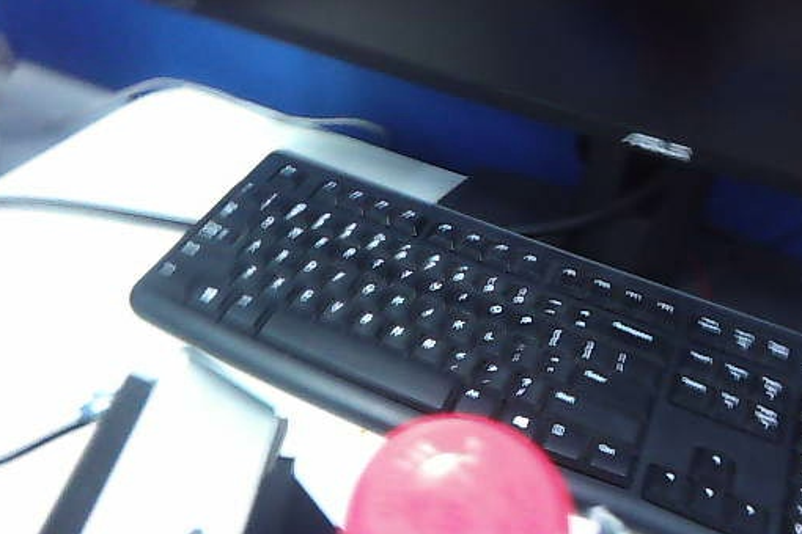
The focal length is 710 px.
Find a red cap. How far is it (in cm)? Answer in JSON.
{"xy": [456, 519], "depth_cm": 8.9}
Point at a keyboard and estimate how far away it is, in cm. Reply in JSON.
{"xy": [587, 355], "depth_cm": 39.2}
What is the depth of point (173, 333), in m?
0.40
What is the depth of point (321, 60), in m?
0.57
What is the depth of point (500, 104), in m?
0.38
